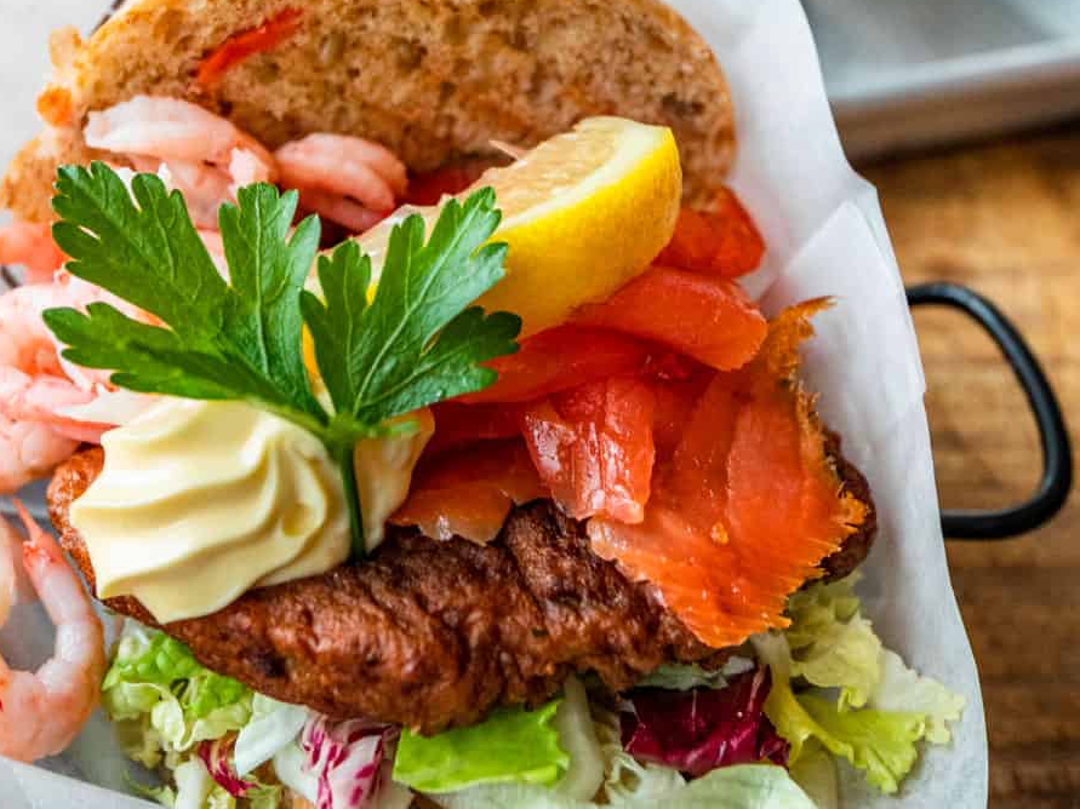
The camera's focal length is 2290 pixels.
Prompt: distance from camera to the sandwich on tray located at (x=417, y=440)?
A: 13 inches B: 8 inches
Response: A

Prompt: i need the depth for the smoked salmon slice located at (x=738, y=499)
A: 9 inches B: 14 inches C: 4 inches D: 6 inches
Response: B

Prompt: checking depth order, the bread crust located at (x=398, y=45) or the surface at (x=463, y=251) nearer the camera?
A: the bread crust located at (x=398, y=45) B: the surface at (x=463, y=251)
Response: B

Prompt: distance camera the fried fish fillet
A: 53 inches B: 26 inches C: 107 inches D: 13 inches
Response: D

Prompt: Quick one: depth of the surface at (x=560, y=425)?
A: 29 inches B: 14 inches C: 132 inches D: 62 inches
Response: B

